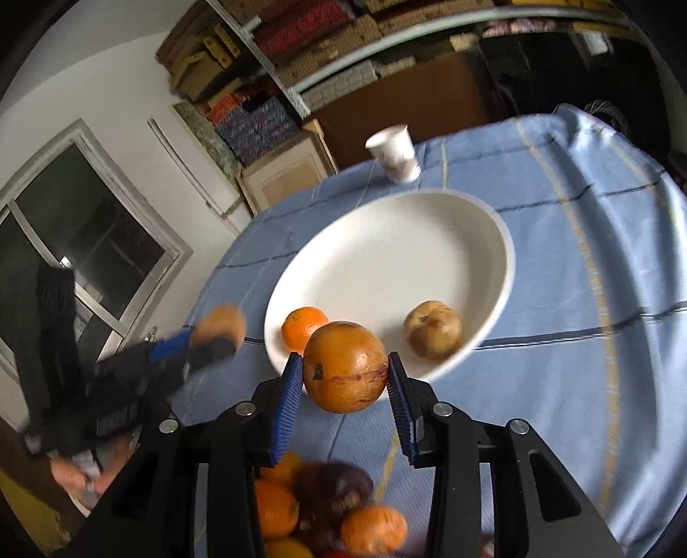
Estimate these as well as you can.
Given the white plate at <404, 250> and the paper cup at <392, 148>, return the one farther from the camera. Answer in JSON. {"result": "paper cup"}
With the gripper opened to 2 centimetres, will the orange-yellow fruit at <344, 359> fit between the fingers? Answer in JSON. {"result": false}
the depth at the orange-yellow fruit at <344, 359> (centimeters)? Answer in JSON. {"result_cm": 10.7}
